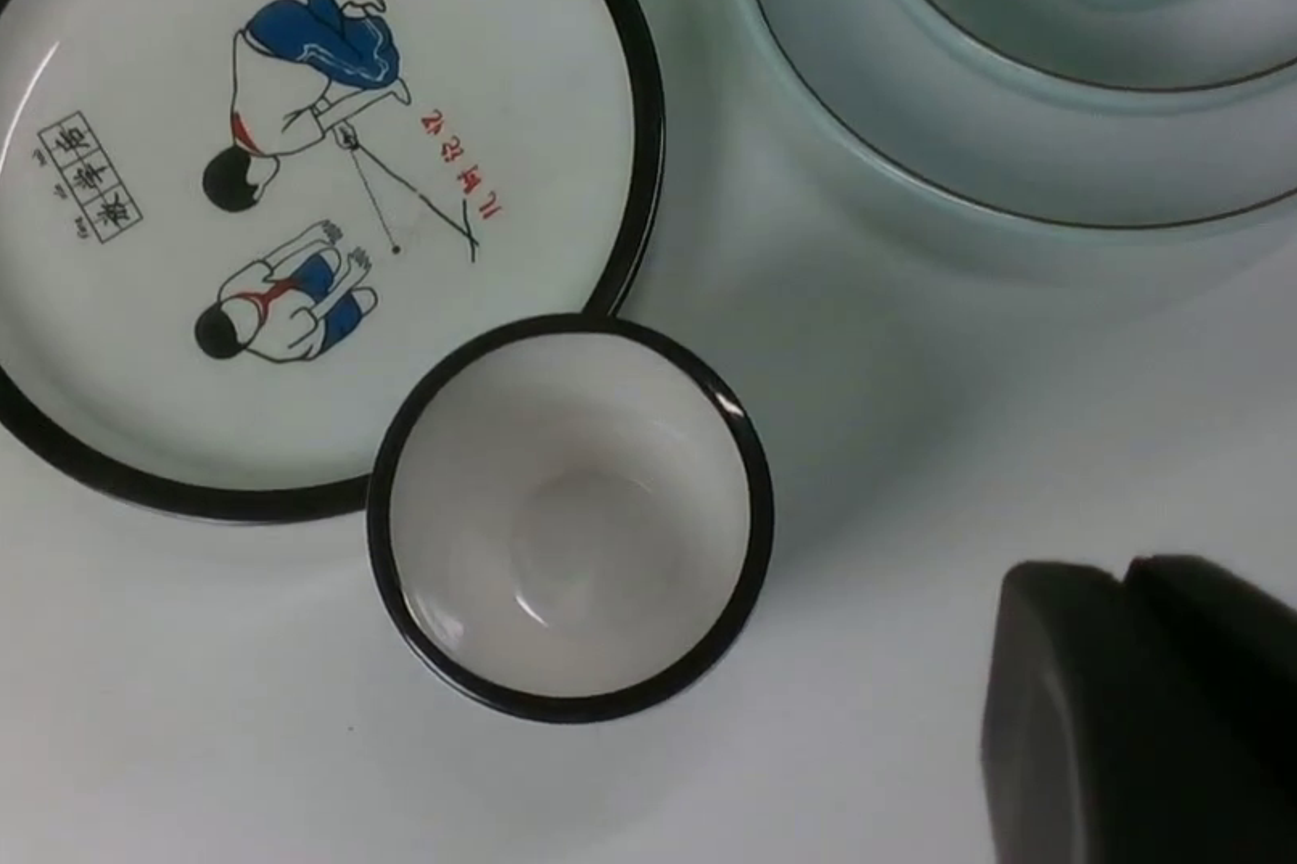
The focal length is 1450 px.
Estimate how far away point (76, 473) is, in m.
0.341
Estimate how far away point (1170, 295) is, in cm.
35.2
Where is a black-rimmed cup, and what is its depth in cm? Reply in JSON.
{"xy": [568, 518], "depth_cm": 33.2}
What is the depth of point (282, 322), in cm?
36.7
